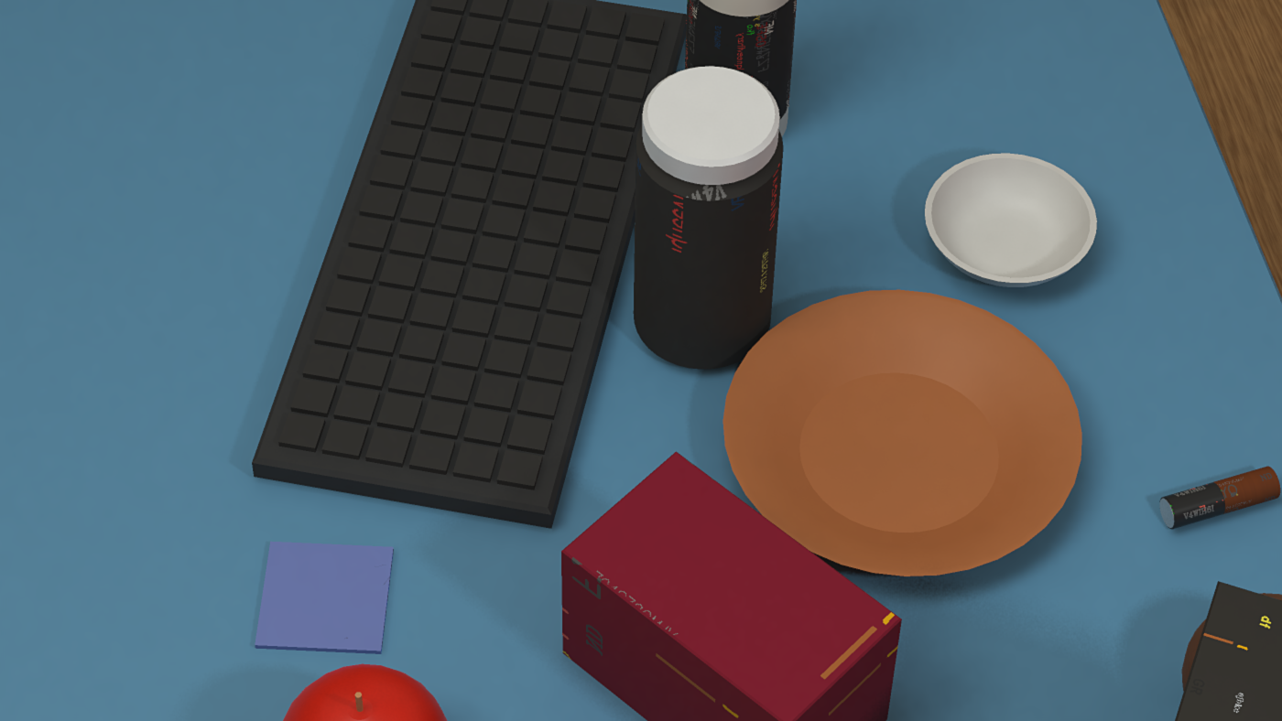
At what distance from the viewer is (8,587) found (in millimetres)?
1242

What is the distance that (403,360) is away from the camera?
1.30 meters

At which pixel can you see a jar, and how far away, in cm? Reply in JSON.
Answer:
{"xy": [706, 216], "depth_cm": 123.0}

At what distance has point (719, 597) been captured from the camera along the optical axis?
1.15 m

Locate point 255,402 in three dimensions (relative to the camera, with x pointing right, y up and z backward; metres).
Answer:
(-0.168, -0.018, -1.304)

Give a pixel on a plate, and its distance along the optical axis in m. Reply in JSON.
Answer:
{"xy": [902, 433], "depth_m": 1.292}

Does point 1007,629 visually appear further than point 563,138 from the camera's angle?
No

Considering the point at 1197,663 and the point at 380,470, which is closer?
the point at 1197,663

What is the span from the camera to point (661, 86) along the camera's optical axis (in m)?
1.24

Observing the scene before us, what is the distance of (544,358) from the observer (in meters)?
1.30

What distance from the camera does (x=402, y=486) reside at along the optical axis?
126.1cm

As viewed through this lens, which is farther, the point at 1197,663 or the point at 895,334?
the point at 895,334

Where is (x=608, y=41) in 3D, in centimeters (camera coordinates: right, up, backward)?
(-1.5, 15.1, -141.8)

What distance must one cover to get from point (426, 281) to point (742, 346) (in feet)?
0.47

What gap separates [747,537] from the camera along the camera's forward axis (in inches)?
46.10

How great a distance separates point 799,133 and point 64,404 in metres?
0.36

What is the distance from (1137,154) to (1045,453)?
0.20 meters

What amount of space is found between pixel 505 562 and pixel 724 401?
0.13m

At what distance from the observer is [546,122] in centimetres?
138.5
